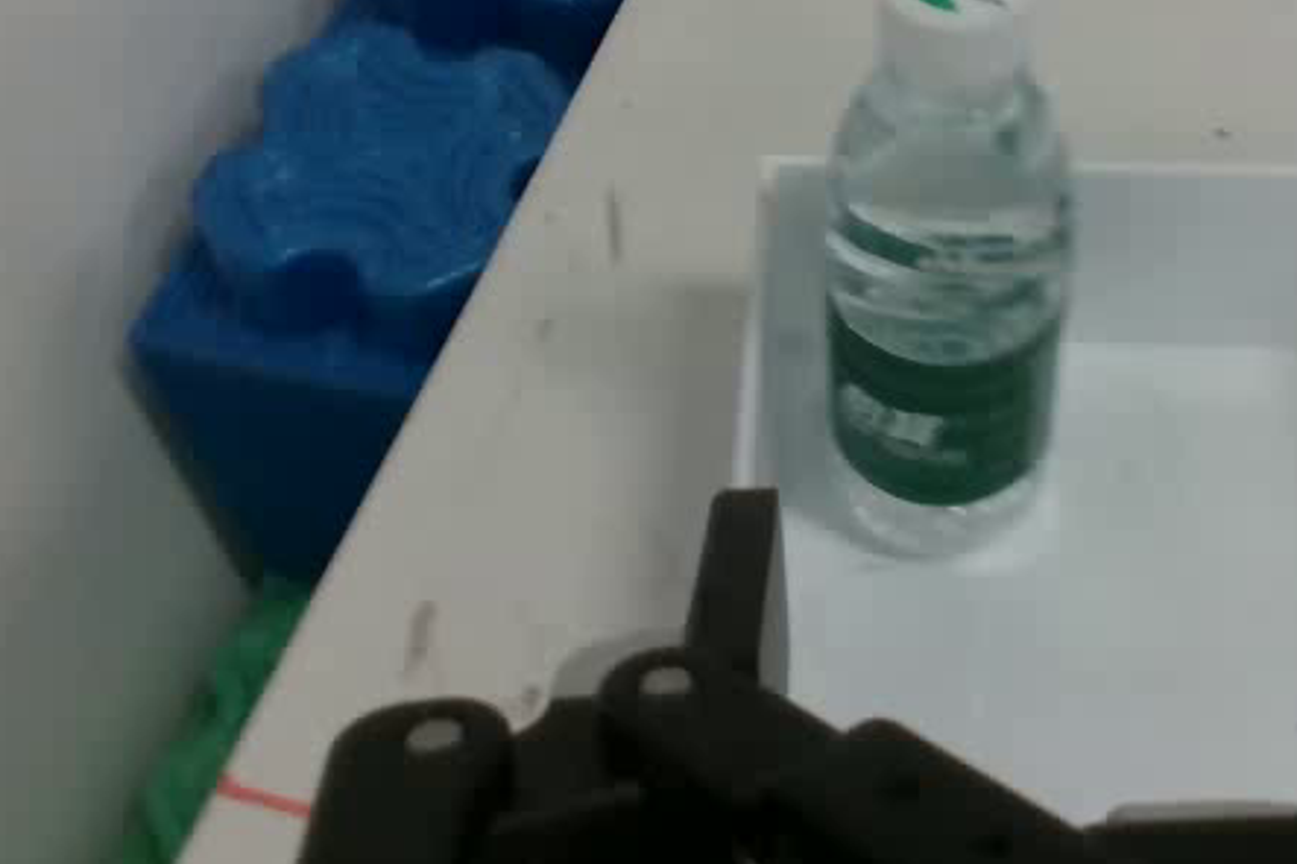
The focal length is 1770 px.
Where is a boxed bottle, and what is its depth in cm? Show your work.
Location: (947, 259)
Opposite edges: (823, 241), (1072, 251)
Span in the image = sqrt((1072 - 823)^2 + (251 - 241)^2) = 249 px
Actual span ≈ 5.8 cm
Depth = focal length * actual span / span in the image = 1770 * 5.8 / 249 = 41.2 cm
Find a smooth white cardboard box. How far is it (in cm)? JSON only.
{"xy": [1225, 587], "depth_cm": 48.1}
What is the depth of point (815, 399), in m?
0.519
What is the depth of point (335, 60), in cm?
64.9
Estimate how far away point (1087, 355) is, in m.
0.531
